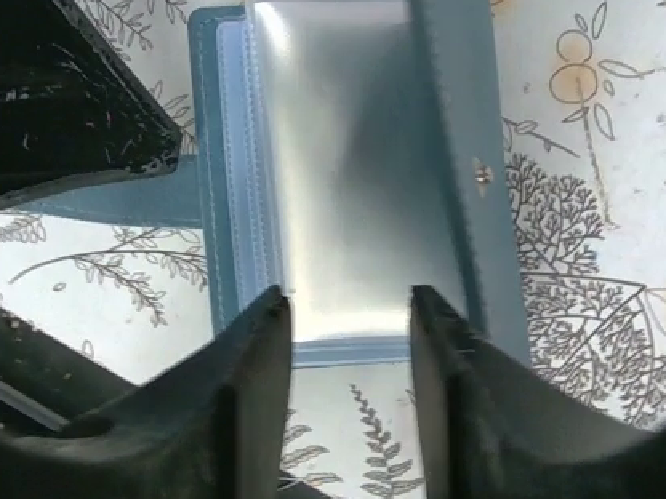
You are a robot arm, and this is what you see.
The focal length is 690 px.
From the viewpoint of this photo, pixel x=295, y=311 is 19.4cm away.
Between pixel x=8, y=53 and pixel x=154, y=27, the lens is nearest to pixel x=8, y=53.
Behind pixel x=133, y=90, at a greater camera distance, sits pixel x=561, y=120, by 2.9cm.
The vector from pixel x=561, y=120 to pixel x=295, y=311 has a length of 9.1cm.
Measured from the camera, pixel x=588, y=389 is 19.5cm away.
